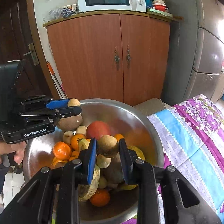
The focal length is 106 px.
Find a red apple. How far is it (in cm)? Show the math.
Pixel: (98, 129)
Opposite edges: (85, 133), (109, 125)
Size in pixels = √((109 − 85)² + (133 − 125)²) = 25 px
Real size ≈ 5.9 cm
Distance = focal length × real size ÷ size in pixels = 106 × 5.9 ÷ 25 = 25.0 cm
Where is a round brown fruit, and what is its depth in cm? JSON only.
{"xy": [73, 102], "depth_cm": 19.2}
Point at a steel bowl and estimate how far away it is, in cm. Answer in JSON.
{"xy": [116, 103], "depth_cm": 26.9}
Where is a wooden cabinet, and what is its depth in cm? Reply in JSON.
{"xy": [108, 56], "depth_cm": 57.8}
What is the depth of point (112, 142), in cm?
11.4
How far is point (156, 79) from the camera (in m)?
0.795
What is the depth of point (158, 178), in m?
0.066
